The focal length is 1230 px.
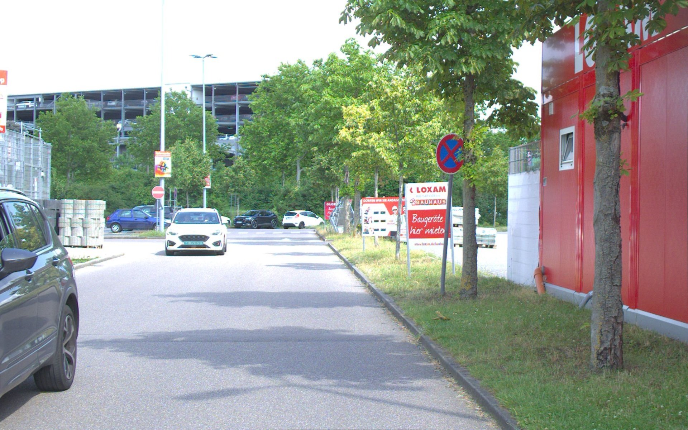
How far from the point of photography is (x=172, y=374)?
36.7 feet

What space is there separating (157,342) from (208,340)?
575 mm

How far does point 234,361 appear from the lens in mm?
12111

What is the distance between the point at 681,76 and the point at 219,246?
89.3 ft

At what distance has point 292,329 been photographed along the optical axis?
50.4ft

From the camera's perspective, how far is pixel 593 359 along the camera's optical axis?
10429mm

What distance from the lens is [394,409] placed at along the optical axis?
931 cm

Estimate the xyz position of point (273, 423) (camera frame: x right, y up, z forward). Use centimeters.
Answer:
(-48, -150, 868)

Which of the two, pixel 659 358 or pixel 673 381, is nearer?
pixel 673 381

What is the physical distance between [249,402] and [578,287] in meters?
7.21

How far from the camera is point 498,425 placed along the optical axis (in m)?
8.65

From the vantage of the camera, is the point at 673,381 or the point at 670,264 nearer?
the point at 673,381

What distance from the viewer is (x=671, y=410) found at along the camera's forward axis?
7915 mm

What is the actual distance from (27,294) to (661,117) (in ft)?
21.7

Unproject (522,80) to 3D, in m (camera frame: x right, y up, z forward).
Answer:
(2.70, 1.92, 18.30)

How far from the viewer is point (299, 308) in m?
18.3

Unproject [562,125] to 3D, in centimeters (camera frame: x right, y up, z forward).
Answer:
(307, 118, 1706)

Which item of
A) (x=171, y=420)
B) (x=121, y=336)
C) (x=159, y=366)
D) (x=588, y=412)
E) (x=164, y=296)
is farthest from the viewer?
(x=164, y=296)

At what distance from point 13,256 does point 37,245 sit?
899mm

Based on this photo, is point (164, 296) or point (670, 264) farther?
point (164, 296)

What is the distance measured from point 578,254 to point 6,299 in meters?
9.42

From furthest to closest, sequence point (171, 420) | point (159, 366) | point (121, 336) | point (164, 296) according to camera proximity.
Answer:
point (164, 296) > point (121, 336) > point (159, 366) > point (171, 420)

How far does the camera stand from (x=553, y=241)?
57.1 ft
